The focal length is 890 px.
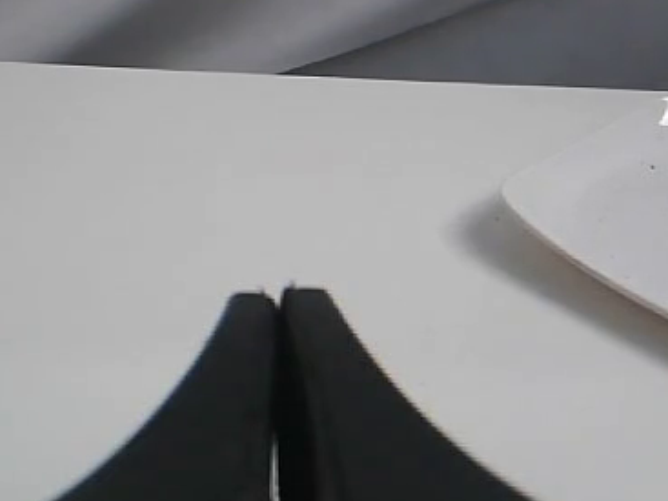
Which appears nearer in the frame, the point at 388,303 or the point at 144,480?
the point at 144,480

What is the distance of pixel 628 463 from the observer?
0.353 m

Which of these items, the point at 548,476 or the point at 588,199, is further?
the point at 588,199

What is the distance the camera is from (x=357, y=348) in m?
0.099

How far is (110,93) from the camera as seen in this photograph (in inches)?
22.44

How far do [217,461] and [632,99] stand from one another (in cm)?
59.8

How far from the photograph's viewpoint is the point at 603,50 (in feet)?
2.689

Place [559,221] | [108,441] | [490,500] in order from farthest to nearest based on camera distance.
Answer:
1. [559,221]
2. [108,441]
3. [490,500]

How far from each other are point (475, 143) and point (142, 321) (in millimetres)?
254

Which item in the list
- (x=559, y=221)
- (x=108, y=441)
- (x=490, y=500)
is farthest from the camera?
(x=559, y=221)

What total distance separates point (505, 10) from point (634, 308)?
17.19 inches

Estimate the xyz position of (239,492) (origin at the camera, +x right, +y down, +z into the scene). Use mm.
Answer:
(-7, 18, 71)

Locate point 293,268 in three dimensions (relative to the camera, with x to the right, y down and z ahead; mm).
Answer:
(-19, 9, 431)

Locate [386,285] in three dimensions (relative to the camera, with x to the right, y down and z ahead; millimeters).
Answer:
(25, 16, 427)

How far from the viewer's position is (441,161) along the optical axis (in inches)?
20.86

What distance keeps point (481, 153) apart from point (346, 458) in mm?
479

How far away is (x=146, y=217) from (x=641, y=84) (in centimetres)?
55.6

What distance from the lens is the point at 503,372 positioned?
0.387 m

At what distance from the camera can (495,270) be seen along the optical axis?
0.446 metres

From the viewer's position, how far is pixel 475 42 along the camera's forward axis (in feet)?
2.659

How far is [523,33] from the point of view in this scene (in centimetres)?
80.8

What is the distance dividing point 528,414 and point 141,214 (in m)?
0.213
